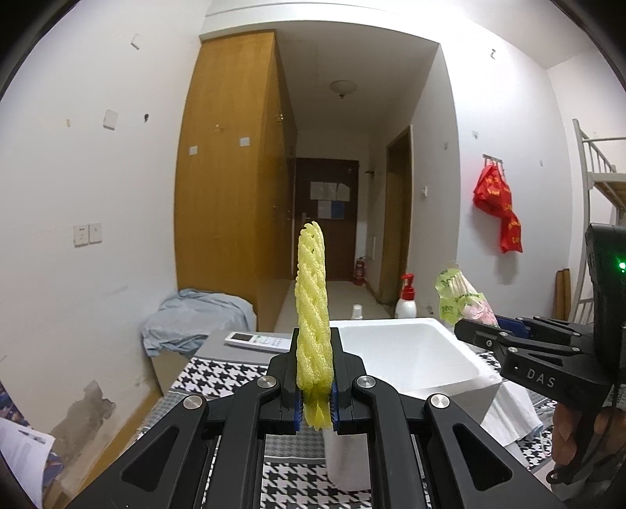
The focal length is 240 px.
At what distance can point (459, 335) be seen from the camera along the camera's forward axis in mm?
170

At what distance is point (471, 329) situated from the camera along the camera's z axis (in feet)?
0.529

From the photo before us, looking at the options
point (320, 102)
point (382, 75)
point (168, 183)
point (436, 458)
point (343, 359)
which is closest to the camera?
point (436, 458)

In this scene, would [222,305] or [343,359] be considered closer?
[343,359]

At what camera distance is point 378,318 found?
8.669 feet

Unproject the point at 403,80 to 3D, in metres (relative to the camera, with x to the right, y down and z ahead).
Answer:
(0.904, -1.961, 1.751)

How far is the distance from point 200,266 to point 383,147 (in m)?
2.749

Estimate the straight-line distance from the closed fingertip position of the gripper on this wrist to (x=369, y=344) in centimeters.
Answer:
21.8

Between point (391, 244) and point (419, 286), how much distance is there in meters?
1.040

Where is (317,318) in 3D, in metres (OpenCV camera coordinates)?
(0.001, 0.016, 0.086)

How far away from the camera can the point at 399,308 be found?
0.476m

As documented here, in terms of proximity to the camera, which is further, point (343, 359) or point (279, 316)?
point (279, 316)

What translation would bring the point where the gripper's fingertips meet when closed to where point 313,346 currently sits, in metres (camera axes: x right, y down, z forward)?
(0.000, -0.010, -0.054)

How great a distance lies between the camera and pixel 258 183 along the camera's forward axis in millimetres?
1416

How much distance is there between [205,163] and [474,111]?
1.895 m

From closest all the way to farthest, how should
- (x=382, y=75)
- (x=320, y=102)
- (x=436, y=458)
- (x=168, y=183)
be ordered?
(x=436, y=458)
(x=168, y=183)
(x=382, y=75)
(x=320, y=102)

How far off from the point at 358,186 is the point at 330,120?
1.201 metres

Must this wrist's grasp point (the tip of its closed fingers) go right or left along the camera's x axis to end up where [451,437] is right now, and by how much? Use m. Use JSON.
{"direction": "right", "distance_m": 0.036}

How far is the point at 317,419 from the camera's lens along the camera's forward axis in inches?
3.08

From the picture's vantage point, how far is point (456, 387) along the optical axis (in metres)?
0.174

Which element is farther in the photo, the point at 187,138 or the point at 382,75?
the point at 382,75

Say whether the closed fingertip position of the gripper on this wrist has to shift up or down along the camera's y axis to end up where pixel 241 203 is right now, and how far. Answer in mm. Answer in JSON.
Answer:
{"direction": "up", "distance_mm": 463}

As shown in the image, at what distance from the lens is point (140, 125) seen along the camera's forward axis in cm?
85.0

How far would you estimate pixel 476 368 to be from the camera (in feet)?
0.656

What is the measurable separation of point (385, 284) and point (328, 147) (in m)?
2.445

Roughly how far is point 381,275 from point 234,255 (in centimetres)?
204.5

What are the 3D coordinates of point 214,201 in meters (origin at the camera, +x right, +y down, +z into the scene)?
(-0.631, -0.448, 1.385)
